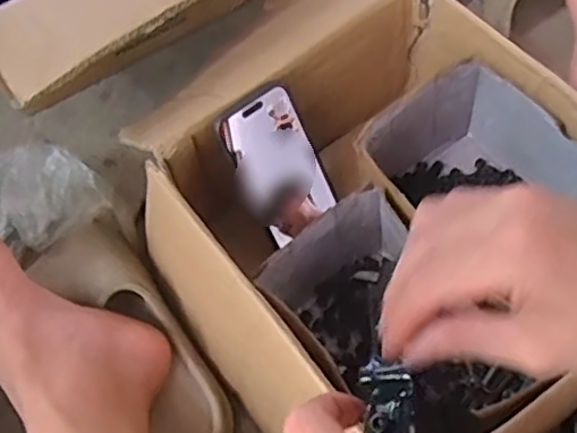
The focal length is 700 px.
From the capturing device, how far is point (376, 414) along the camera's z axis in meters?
0.345

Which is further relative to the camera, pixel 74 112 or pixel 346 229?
pixel 74 112

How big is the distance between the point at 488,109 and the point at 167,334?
33.5cm

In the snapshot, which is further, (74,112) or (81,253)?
(74,112)

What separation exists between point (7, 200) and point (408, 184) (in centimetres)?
35.2

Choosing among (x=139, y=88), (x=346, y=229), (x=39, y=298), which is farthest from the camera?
(x=139, y=88)

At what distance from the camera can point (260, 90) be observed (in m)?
0.568

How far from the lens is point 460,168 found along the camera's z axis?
654mm

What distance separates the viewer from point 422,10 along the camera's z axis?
2.057ft

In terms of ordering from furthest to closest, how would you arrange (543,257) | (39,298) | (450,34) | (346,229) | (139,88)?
(139,88) → (450,34) → (346,229) → (39,298) → (543,257)

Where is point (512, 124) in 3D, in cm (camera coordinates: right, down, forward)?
(19.2, -7.9, 59.9)

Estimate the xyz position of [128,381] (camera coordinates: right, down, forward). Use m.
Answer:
(-0.112, 0.115, 0.495)

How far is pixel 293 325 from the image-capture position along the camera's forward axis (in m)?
0.487

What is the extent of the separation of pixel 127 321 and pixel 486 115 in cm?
35.4

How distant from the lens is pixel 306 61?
58.5 cm

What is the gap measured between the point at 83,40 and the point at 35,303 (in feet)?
0.730

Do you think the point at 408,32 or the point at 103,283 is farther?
the point at 408,32

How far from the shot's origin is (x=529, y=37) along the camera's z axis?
2.260 ft

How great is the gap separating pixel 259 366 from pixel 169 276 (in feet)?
0.416

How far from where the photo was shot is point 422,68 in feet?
2.248

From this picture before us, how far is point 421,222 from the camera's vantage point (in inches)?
12.91

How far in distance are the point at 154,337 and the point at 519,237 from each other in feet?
1.074

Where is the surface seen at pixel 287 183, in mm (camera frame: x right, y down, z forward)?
(-1, -28, 592)
